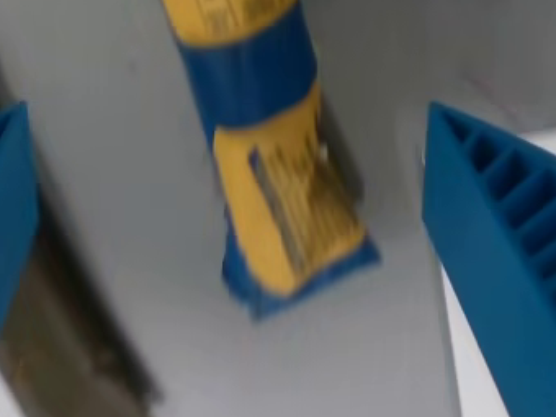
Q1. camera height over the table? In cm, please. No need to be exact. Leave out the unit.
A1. 25

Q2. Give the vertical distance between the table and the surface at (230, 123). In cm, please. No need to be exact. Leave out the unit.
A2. 3

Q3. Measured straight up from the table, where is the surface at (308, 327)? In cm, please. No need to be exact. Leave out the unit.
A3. 0

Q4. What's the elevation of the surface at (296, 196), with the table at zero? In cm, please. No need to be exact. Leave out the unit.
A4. 3

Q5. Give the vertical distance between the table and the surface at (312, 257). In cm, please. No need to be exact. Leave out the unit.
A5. 3

